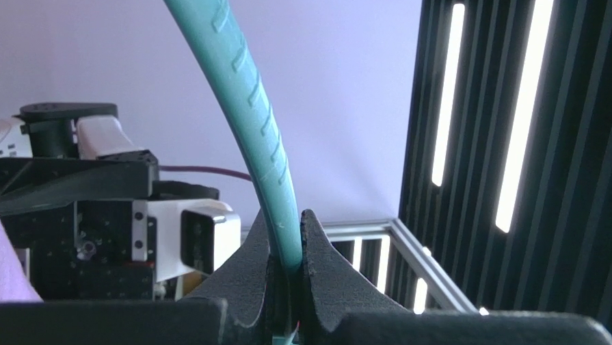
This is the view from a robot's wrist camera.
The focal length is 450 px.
Pixel (316, 190) is at a depth of 89.4 centimeters.
Measured point to point, pixel (485, 89) and pixel (354, 192) are 201.7 centimeters apart.
The additional distance from the camera to pixel (535, 145), beyond pixel (34, 246), is 191.4 centimeters.
